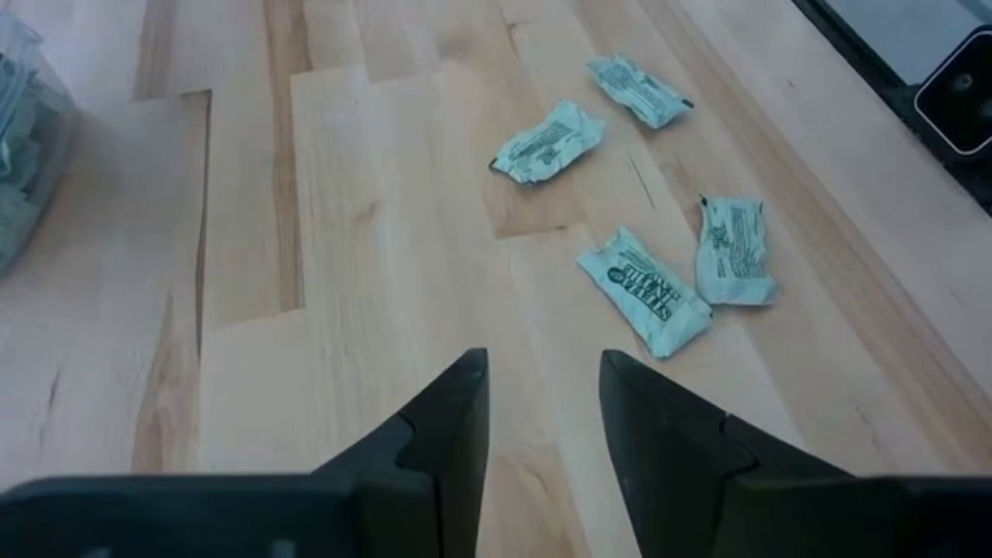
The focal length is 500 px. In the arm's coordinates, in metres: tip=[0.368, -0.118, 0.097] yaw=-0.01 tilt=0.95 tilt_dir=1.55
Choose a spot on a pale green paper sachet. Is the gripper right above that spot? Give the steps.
Pale green paper sachet: at (667, 312)
Where the gripper would land: (526, 472)
Error right in the picture ≈ 0.059 m
Error up in the picture ≈ 0.061 m
Picture right, in the arm's axes = (cos(yaw), sin(yaw)) = (cos(-0.01), sin(-0.01)) = (1.000, -0.010)
Picture up, in the arm's axes = (-sin(yaw), cos(yaw)) = (0.010, 1.000)
Move = error right × picture right + error up × picture up = 0.059 × (1.000, -0.010) + 0.061 × (0.010, 1.000) = (0.060, 0.060) m
New position = tip + move = (0.368, -0.118) + (0.060, 0.060) = (0.428, -0.058) m
Length of the move = √(0.060² + 0.060²) = 0.085 m
Lined up (within 0.02 m)? 0.085 ≥ 0.02, so no
